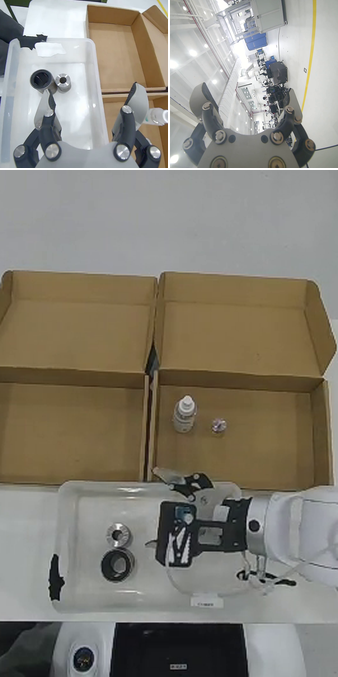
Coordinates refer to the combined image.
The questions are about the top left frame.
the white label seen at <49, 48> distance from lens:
25.9 cm
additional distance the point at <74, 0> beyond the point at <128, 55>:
7.8 cm
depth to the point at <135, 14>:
35.6 cm
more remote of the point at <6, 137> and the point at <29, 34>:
the point at <29, 34>
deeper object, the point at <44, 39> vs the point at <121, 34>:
the point at <121, 34>
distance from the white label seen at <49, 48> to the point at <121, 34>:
30.2 cm
